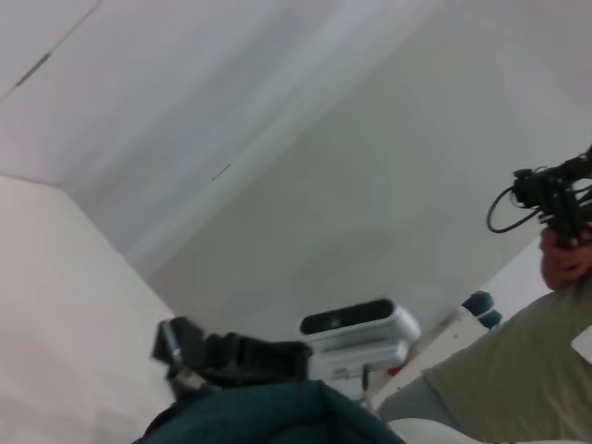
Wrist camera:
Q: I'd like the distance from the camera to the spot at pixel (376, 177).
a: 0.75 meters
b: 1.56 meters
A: b: 1.56 meters
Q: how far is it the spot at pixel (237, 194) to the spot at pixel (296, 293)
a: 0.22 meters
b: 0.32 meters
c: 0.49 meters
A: b: 0.32 meters
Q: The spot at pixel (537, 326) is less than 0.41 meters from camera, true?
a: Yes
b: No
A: b: No
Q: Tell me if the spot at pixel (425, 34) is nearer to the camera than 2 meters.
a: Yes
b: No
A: a: Yes
